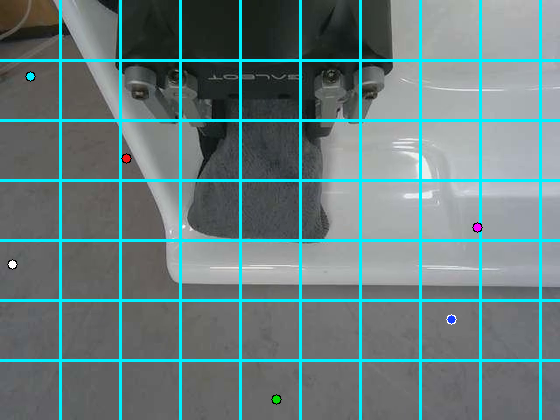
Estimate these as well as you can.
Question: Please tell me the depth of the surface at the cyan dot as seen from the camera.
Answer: 701 millimetres

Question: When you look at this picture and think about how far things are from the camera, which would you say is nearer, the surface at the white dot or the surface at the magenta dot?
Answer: the surface at the magenta dot

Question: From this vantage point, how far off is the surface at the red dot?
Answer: 444 millimetres

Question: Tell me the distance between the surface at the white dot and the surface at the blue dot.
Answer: 401 millimetres

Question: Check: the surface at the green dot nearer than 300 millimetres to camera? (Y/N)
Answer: Y

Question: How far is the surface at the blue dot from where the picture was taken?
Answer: 239 millimetres

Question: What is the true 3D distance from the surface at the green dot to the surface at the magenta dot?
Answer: 189 millimetres

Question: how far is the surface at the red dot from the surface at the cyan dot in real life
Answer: 462 millimetres

